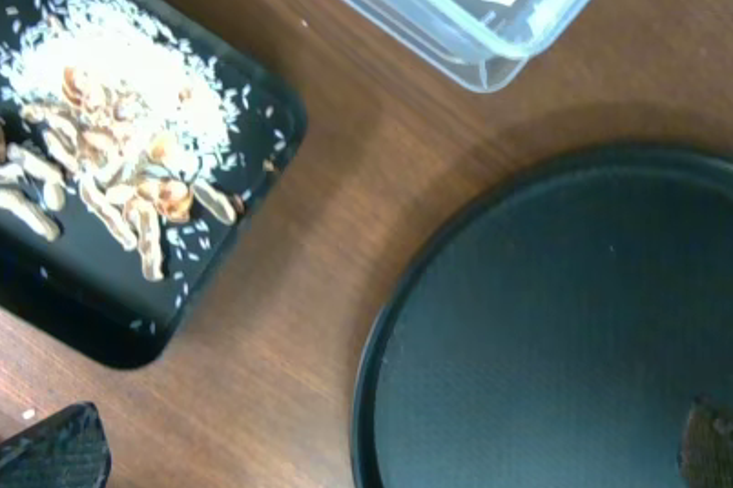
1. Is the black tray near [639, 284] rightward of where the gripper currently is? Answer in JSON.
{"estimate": true}
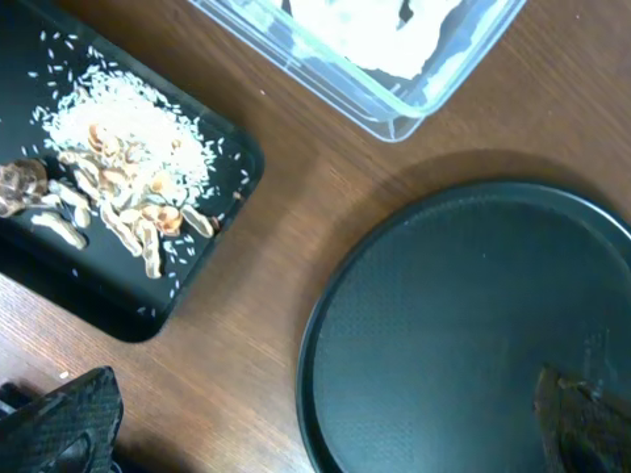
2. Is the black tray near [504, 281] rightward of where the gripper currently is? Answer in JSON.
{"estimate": true}
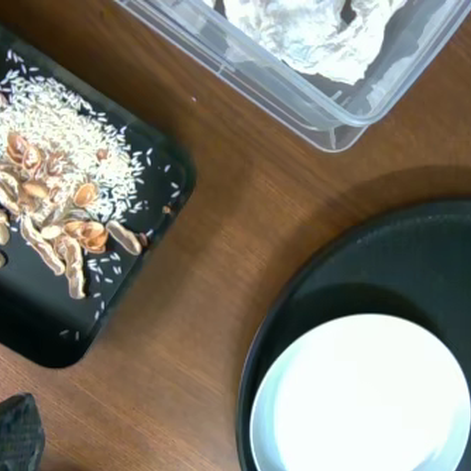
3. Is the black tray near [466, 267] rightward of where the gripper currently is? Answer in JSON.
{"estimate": true}
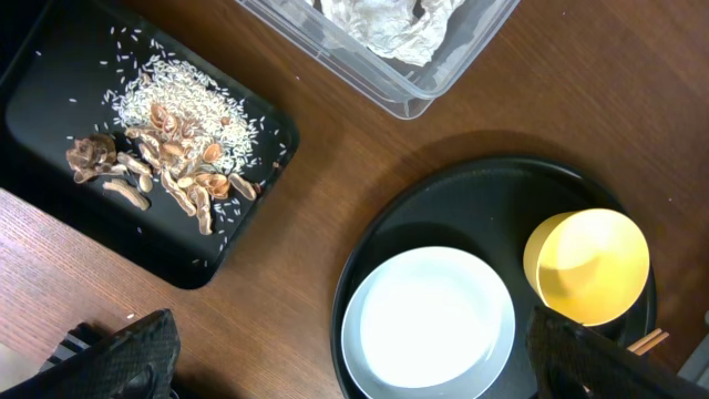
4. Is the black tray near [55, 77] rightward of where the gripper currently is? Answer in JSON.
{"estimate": false}
